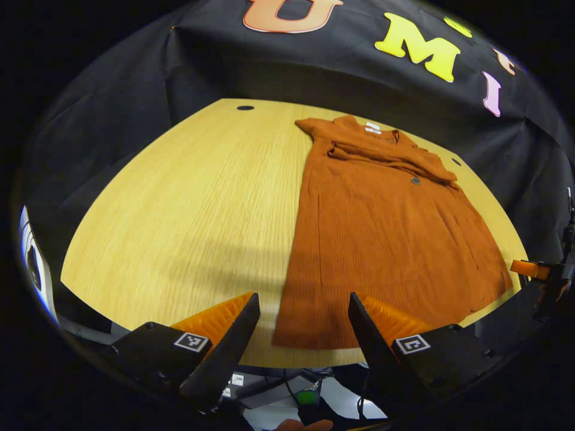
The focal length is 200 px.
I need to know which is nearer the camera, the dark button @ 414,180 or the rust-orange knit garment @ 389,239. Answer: the rust-orange knit garment
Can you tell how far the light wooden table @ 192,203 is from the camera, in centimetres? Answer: 20.2 centimetres
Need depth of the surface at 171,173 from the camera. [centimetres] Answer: 23.6 centimetres
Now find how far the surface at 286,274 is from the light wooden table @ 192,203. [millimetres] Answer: 137 millimetres
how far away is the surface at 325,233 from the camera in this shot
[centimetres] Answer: 19.3 centimetres
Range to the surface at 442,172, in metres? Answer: 0.327 metres
